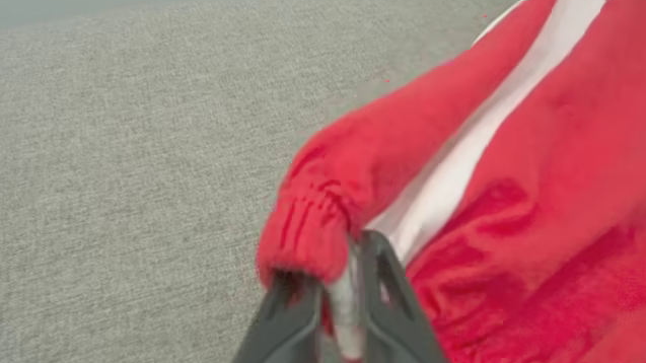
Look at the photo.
Prompt: Estimate how far the spot at pixel (199, 88) lies from the spot at pixel (51, 167) in the physical scene. Round it.
Response: approx. 7 cm

Prompt: Is the spot at pixel (285, 155) at a shallower depth than the spot at pixel (78, 35)?
Response: yes

Prompt: For this image, determine the depth of the spot at pixel (166, 162). Round it.
Response: approx. 20 cm

Prompt: how far away is the spot at pixel (199, 88) from the camera in this shot
Round it.
Response: approx. 23 cm

Prompt: Okay, the spot at pixel (291, 65) versus the spot at pixel (51, 167): which one's closer to the camera?
Response: the spot at pixel (51, 167)

